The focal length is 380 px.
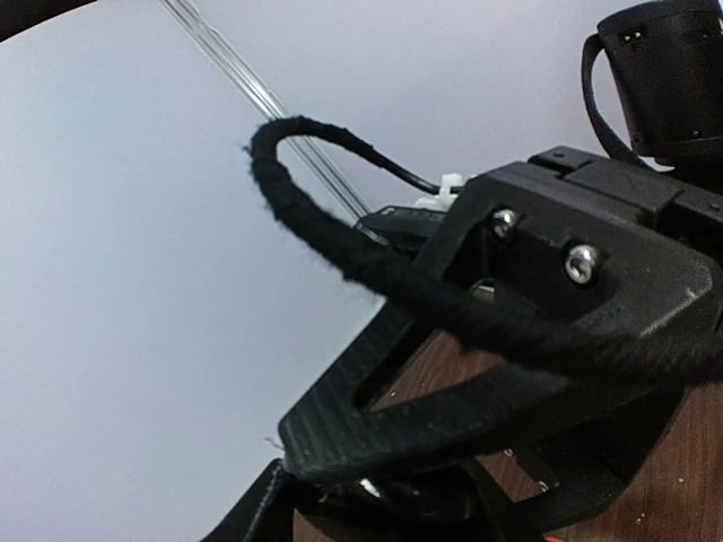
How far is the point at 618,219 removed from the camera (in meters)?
0.06

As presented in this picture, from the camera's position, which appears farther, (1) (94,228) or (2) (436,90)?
(2) (436,90)

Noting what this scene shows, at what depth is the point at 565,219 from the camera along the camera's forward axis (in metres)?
0.07

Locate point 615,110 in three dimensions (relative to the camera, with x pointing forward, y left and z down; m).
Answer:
(0.455, -0.370, -0.262)

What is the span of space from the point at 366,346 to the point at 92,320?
567mm

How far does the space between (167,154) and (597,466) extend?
2.385 feet

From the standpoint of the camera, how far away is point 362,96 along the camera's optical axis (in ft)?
2.16

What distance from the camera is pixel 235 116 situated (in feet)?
2.31

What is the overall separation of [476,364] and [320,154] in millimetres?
557

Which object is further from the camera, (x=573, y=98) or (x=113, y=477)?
(x=573, y=98)

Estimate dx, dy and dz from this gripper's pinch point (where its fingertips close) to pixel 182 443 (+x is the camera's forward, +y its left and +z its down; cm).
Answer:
(40.5, 29.0, 19.3)

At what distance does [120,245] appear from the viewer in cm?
51.2

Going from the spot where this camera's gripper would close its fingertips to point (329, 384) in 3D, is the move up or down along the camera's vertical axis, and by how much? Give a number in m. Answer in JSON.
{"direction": "up", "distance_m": 0.034}

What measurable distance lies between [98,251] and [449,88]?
24.65 inches

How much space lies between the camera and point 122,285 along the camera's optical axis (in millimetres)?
502

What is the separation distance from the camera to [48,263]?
1.402ft

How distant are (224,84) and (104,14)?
33.5cm

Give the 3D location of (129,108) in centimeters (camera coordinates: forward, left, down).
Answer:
(55.5, 44.8, -32.2)

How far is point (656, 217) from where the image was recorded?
0.200 ft

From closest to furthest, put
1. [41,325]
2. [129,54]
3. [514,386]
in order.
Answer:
[514,386] < [41,325] < [129,54]

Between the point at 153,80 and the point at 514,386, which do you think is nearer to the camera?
the point at 514,386

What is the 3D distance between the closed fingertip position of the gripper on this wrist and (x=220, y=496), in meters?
0.56

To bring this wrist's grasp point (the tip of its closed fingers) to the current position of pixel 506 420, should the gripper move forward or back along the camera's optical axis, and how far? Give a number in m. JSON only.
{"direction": "back", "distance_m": 0.041}

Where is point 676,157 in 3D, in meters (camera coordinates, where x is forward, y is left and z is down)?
(0.101, -0.109, -0.045)

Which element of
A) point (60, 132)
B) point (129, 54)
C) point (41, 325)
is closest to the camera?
point (41, 325)

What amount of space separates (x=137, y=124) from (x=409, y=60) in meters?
0.50

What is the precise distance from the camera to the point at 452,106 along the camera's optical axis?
1.948ft
